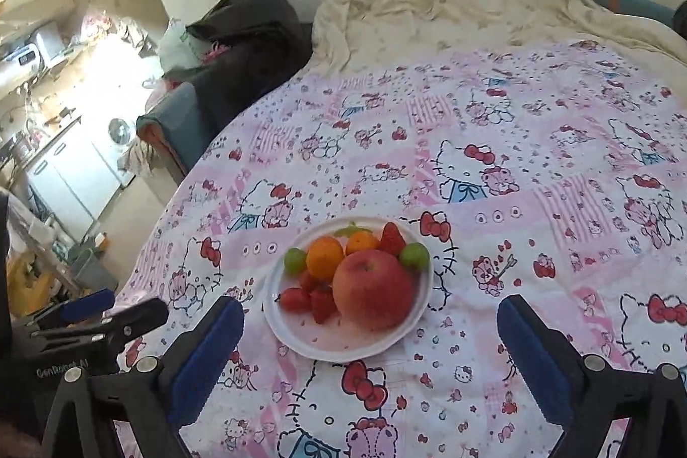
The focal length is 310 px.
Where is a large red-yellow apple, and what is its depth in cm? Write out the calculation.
Location: (372, 287)
Edge pixels: (336, 270), (410, 307)
Span in the image = sqrt((410 - 336)**2 + (307 - 270)**2) = 83 px
Physical span ~ 8.3 cm
Depth = focal length * physical span / span in the image = 310 * 8.3 / 83 = 31.0 cm
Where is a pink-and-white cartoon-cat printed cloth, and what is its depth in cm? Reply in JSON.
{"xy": [554, 176], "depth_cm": 37.3}
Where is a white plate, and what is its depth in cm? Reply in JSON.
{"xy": [338, 340], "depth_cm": 31.3}
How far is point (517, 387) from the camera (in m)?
0.21
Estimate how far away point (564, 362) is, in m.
0.07
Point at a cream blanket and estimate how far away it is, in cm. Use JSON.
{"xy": [498, 5], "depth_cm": 104.7}
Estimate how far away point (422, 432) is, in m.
0.21
